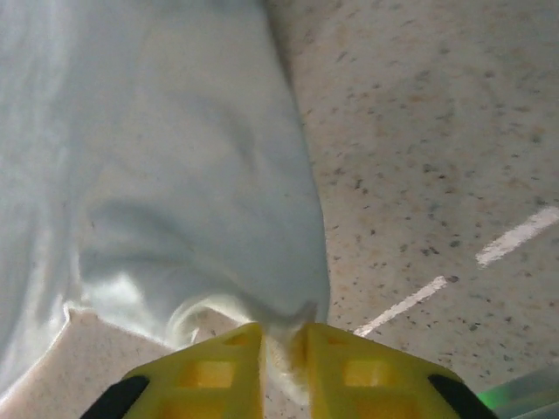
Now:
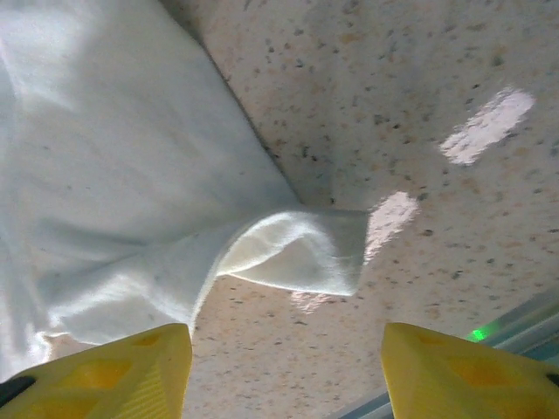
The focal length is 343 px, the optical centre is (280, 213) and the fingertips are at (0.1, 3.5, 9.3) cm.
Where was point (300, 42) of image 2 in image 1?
[376, 94]
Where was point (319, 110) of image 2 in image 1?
[378, 151]
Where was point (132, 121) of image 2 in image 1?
[216, 130]
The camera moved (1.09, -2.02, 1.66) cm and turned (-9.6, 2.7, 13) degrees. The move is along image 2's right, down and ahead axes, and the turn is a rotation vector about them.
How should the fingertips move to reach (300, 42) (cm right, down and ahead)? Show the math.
In image 1: (376, 94)
Lens distortion: small
With the camera's turn undone = (376, 94) rotated by (9.6, -2.7, -13) degrees = (328, 8)
Shift in y = 8 - 42 = -34 px
Pixels from centre = 8 - 213 = -205 px
Depth = (focal length * move down - pixels from centre * move ahead) / shift = (343 * (-2.02) - (-205) * 1.66) / (-34) = (-692.86 - (-340.3)) / (-34) = -352.56 / (-34) = 10.4 cm
Right of the camera = (x - centre x) * depth / focal length = (300 - 280) * 10.4 / 343 = 0.6 cm
Down from the camera = (y - centre y) * depth / focal length = (42 - 213) * 10.4 / 343 = -5.2 cm
From the fingertips = (right, down, depth) - fingertips = (0.6, -5.2, 10.4) - (0.1, 3.5, 9.3) = (0.5, -8.7, 1.1) cm
If I closed now, would that point be between the fingertips? no
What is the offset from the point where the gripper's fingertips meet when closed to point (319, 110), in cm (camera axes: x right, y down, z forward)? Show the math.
In image 1: (378, 151)
Lens distortion: small
With the camera's turn undone = (378, 151) rotated by (9.6, -2.7, -13) degrees = (342, 71)
Shift in y = 71 - 110 = -39 px
Pixels from centre = 71 - 213 = -142 px
Depth = (focal length * move down - pixels from centre * move ahead) / shift = (343 * (-2.02) - (-142) * 1.66) / (-39) = (-692.86 - (-235.72)) / (-39) = -457.14 / (-39) = 11.7 cm
Right of the camera = (x - centre x) * depth / focal length = (319 - 280) * 11.7 / 343 = 1.3 cm
Down from the camera = (y - centre y) * depth / focal length = (110 - 213) * 11.7 / 343 = -3.5 cm
From the fingertips = (right, down, depth) - fingertips = (1.3, -3.5, 11.7) - (0.1, 3.5, 9.3) = (1.2, -7.0, 2.4) cm
If I closed now, would that point be between the fingertips? no
